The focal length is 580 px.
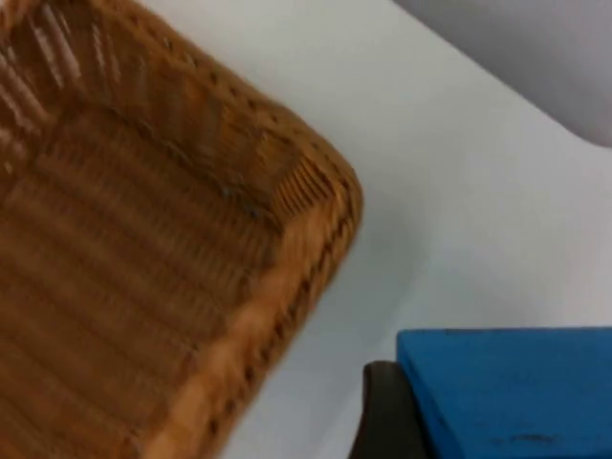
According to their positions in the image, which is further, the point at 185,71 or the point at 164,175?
the point at 164,175

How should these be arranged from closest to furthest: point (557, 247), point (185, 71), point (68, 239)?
point (185, 71) → point (68, 239) → point (557, 247)

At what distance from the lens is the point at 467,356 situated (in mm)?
109

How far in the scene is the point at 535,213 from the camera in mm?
356

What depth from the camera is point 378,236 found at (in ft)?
1.116

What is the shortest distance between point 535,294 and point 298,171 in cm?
16.3

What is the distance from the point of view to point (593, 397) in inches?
3.64

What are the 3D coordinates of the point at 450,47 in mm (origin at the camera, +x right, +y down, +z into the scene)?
(93, -128, 376)

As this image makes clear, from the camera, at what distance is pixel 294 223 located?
0.301 meters

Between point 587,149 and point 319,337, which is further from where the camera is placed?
point 587,149

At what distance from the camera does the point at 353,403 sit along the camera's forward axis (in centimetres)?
31.6

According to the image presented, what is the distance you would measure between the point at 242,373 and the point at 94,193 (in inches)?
5.37

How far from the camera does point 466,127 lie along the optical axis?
36.3 centimetres

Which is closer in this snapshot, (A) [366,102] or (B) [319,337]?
(B) [319,337]

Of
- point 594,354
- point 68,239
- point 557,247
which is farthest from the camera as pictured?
point 557,247

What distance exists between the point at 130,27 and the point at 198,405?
0.591ft

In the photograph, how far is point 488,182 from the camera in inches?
14.05

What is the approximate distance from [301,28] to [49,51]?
0.149 meters

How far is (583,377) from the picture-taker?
99 mm

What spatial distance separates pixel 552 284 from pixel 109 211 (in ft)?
0.839

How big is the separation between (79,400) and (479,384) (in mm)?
245

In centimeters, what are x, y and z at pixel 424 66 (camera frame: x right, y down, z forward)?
(7.5, -11.4, 37.0)

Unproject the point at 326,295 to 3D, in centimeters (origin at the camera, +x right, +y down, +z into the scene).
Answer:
(1.2, 2.8, 32.9)
